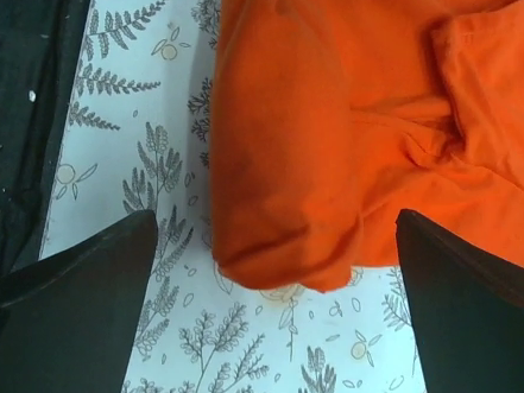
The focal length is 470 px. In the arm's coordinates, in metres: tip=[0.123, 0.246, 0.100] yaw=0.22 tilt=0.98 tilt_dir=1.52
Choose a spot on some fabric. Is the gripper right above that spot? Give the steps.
Fabric: at (462, 90)
Where the gripper would land: (231, 212)
Offset right in the picture ≈ 0.146 m
Offset up in the picture ≈ 0.068 m
Picture right, in the arm's axes = (cos(yaw), sin(yaw)) = (cos(0.22), sin(0.22)) = (0.976, 0.218)
Picture up, in the arm's axes = (-sin(yaw), cos(yaw)) = (-0.218, 0.976)
Move = offset right · picture right + offset up · picture up = 0.146 · (0.976, 0.218) + 0.068 · (-0.218, 0.976) = (0.128, 0.098) m
Goal = tip + move = (0.123, 0.246) + (0.128, 0.098) = (0.251, 0.344) m
Distance to move = √(0.128² + 0.098²) = 0.161 m
Lined up (within 0.02 m)? 0.161 ≥ 0.02, so no
